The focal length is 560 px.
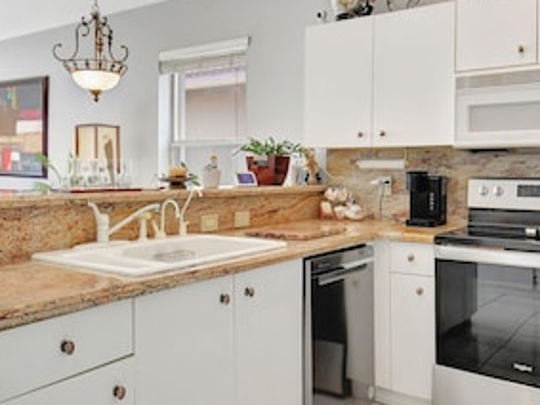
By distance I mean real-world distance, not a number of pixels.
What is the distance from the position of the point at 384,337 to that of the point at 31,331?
200cm

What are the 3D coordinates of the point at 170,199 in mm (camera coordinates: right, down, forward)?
(-450, -9, 2530)

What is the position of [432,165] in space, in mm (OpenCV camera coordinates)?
(972, -218, 3449)

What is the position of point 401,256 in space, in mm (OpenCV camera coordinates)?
(647, 273, 2801)

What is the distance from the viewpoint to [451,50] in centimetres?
298

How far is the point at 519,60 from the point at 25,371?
8.43 feet

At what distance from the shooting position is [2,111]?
6.17m

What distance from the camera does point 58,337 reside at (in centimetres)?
132

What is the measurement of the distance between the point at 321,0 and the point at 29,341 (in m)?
3.28

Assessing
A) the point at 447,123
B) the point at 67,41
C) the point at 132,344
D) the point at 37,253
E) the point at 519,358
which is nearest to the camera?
the point at 132,344

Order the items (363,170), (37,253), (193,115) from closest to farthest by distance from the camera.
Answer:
(37,253) → (363,170) → (193,115)

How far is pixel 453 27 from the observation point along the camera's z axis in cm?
298

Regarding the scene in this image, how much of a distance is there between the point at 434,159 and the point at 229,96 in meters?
1.75

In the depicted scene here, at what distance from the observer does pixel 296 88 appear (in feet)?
13.3

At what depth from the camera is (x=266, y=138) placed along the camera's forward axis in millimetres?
4182

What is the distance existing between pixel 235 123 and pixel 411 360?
7.72 feet

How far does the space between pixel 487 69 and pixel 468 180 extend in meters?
0.63

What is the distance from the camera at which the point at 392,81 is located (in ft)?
10.4

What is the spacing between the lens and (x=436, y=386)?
2.69 meters

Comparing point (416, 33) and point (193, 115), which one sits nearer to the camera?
point (416, 33)

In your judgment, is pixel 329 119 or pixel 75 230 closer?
pixel 75 230

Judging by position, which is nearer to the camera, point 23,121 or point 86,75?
point 86,75

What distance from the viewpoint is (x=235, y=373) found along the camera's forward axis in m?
1.95
